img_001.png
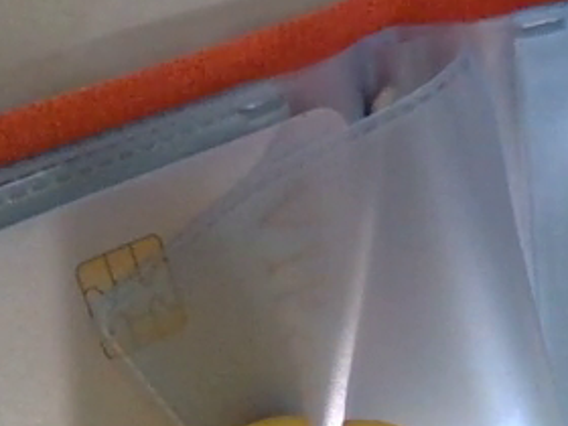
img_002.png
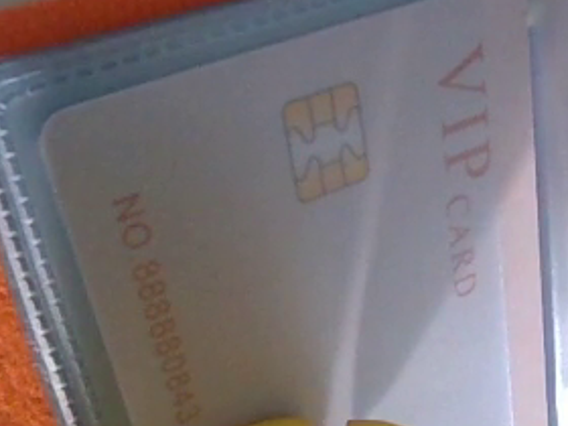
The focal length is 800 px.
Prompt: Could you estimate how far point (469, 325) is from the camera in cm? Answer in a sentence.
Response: The estimated depth of point (469, 325) from the camera is 9.9 centimeters.

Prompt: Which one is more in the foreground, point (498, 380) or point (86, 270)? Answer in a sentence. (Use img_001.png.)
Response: When point (498, 380) and point (86, 270) are compared by distance to the camera, the closer is point (86, 270).

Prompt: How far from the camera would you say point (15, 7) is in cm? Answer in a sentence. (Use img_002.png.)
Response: The scene depth at point (15, 7) is 7.2 centimeters.

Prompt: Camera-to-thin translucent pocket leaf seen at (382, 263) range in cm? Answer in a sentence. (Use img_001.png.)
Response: Looking through the camera, the thin translucent pocket leaf seen at (382, 263) is about 8.8 centimeters away.

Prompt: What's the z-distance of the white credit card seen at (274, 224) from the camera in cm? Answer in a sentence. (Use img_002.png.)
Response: From the lens, the white credit card seen at (274, 224) is about 8.2 centimeters away.

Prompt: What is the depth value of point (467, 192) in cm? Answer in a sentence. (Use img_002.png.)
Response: Seen from the camera, point (467, 192) lies at a depth of 9.1 centimeters.

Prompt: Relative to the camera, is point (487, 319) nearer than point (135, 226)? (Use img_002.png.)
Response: No

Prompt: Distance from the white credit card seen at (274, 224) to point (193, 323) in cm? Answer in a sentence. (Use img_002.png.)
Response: The actual distance between point (193, 323) and the white credit card seen at (274, 224) is close to 1.3 centimeters.

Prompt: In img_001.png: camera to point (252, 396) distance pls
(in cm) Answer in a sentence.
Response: Point (252, 396) is at a depth of 8.8 centimeters.

